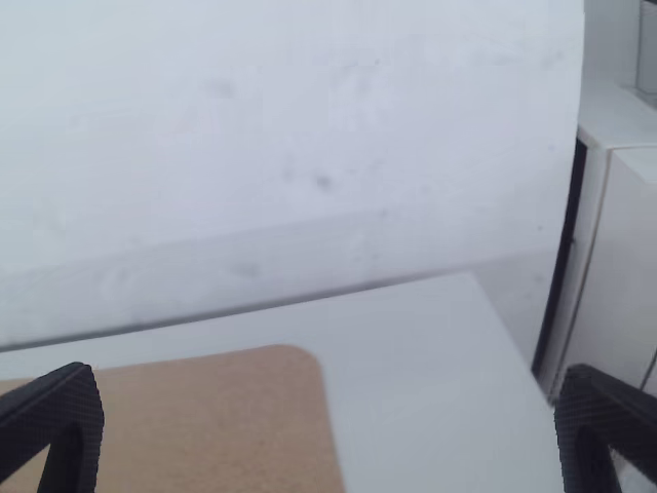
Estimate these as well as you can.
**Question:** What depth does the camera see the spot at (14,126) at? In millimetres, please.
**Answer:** Approx. 577 mm.

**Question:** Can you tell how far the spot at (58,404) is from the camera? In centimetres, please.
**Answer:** Approx. 8.1 cm.

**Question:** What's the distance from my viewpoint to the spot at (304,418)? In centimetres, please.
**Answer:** Approx. 45.6 cm.

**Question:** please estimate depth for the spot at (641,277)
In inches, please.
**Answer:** Approx. 29.7 in.

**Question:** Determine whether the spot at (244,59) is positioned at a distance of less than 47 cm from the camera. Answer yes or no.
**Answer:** No.

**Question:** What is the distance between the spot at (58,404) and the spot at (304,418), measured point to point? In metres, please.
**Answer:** Approx. 0.391 m.

